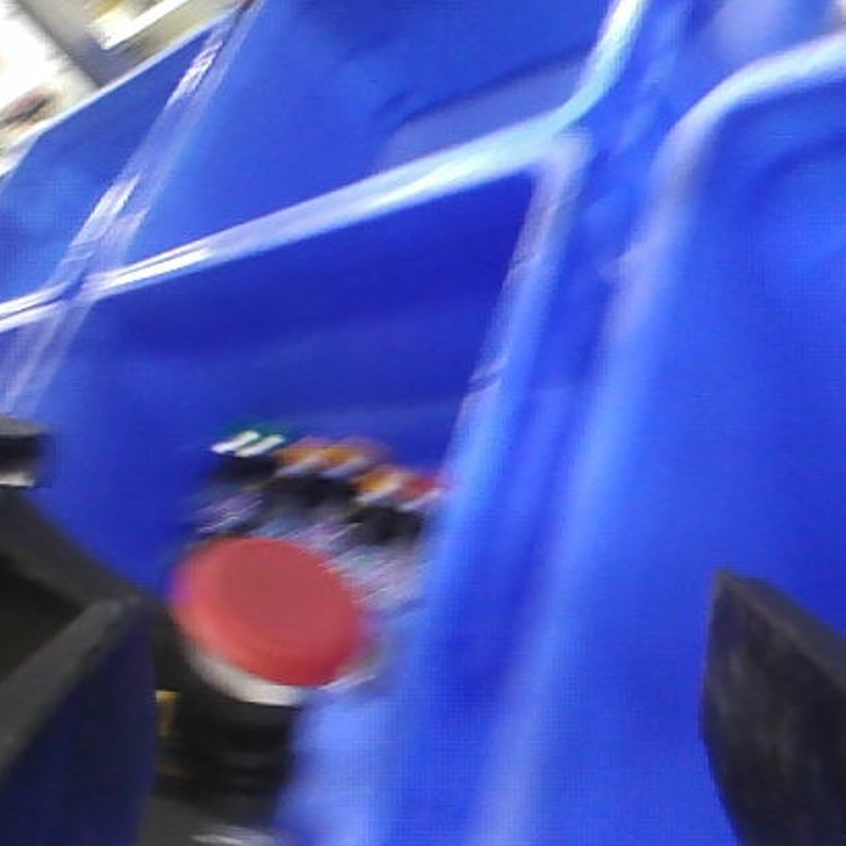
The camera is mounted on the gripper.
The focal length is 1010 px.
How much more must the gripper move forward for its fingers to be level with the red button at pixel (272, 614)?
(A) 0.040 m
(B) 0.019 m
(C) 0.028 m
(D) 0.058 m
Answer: D
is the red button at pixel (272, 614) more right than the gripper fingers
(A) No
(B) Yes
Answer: A
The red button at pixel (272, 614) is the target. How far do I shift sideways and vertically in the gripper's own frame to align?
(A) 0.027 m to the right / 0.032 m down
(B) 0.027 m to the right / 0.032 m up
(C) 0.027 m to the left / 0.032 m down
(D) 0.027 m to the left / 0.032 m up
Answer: C
